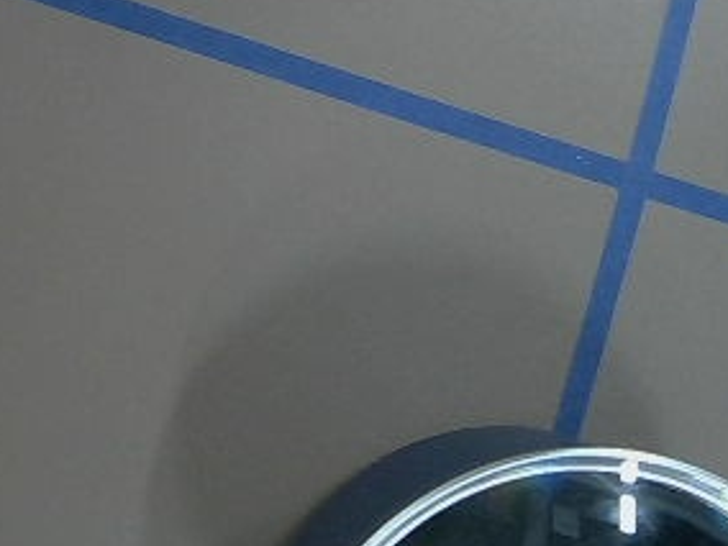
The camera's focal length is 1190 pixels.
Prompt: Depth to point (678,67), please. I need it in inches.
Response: approx. 16.5 inches

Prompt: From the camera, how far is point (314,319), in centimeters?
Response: approx. 40.1 centimeters

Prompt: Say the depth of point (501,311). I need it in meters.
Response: approx. 0.412 meters

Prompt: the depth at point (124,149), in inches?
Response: approx. 15.3 inches

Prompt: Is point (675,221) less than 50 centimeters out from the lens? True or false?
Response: true

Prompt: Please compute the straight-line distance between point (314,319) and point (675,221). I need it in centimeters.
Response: approx. 13.3 centimeters

